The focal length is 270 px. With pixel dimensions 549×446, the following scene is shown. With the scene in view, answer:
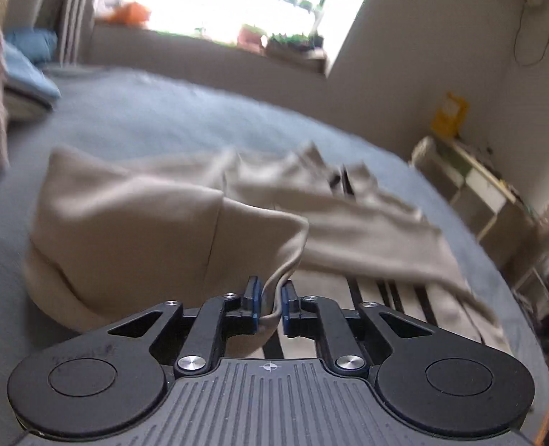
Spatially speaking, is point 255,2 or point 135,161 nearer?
point 135,161

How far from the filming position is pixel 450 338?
0.06 m

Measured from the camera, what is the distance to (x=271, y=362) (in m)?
0.06

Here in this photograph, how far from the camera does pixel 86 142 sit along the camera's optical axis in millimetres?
316

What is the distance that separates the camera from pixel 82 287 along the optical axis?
5.40 inches

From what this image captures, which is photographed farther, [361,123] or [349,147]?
[361,123]

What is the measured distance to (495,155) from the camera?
125.6cm

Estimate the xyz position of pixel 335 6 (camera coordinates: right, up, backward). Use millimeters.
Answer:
(411, 1426, -1308)

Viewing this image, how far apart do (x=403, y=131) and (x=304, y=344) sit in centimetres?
164.9

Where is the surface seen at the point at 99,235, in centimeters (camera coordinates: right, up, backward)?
(-10.8, -0.7, -14.0)

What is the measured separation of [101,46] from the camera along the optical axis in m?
1.00

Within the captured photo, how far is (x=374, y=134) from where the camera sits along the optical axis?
4.914 feet

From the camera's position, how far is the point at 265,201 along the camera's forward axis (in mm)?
334

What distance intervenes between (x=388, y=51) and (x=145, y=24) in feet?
4.60

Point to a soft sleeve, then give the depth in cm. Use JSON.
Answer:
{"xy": [134, 245], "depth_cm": 15.0}

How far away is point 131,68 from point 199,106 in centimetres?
96.8

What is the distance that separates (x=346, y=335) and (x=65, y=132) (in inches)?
18.52

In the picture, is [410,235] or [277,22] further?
[277,22]
